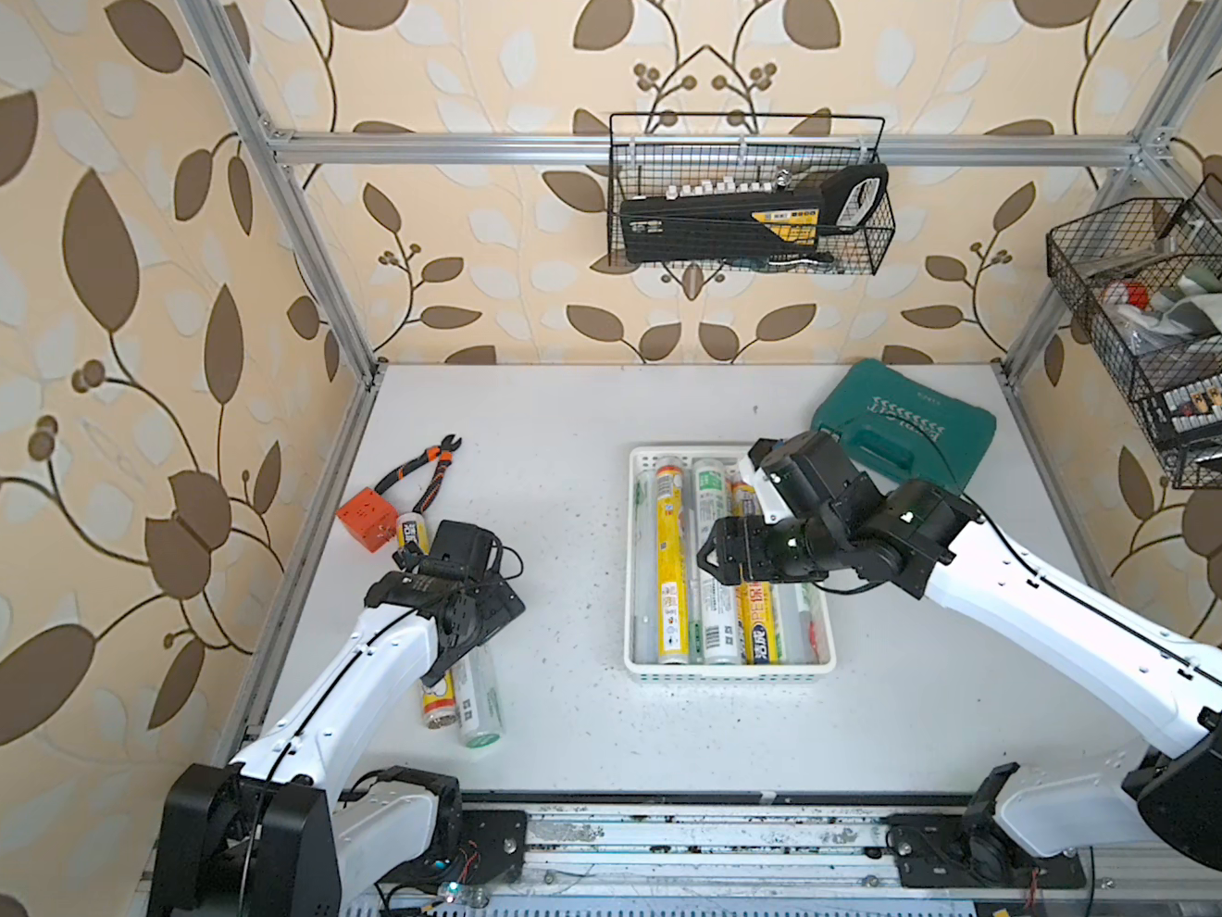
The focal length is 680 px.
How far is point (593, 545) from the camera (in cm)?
100.5
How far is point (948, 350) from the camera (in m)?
1.234
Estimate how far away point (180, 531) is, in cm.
80.2
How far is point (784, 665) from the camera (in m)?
0.856
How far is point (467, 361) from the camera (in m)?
1.259
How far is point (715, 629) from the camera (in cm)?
83.1
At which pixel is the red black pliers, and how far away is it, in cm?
(442, 454), 109.5 cm
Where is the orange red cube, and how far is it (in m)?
(367, 517), 0.969 m
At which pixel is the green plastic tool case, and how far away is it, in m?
(893, 420), 1.089 m
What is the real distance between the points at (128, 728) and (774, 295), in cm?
102.3
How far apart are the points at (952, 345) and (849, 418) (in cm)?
29.2
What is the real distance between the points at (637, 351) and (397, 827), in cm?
84.4
